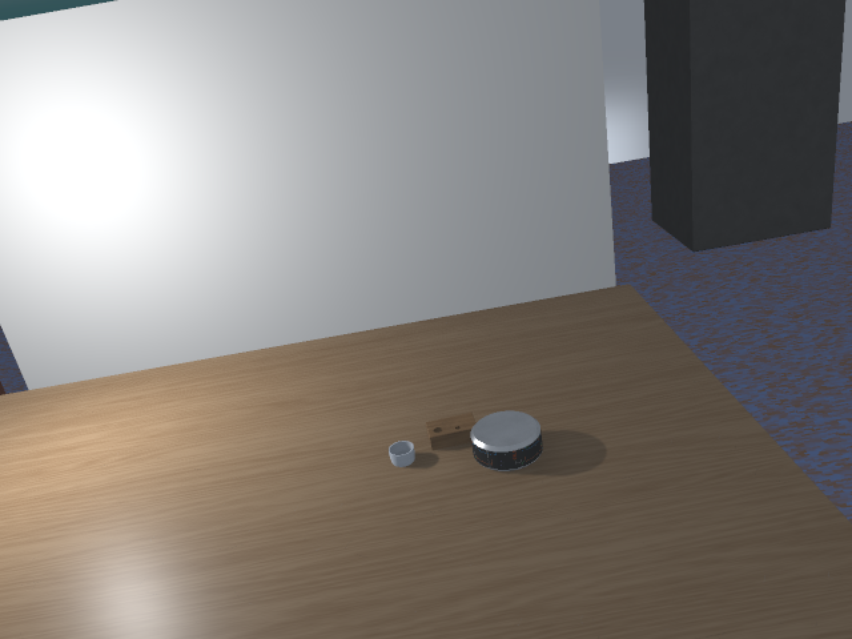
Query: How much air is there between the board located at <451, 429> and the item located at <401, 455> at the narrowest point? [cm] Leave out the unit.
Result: 2.3
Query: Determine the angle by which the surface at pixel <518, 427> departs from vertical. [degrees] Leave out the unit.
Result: 90
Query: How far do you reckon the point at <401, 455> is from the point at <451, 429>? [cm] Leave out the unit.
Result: 7.6
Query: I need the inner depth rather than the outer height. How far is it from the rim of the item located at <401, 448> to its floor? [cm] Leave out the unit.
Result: 1.4
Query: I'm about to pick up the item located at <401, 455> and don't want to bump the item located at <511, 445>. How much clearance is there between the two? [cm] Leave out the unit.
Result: 7.3
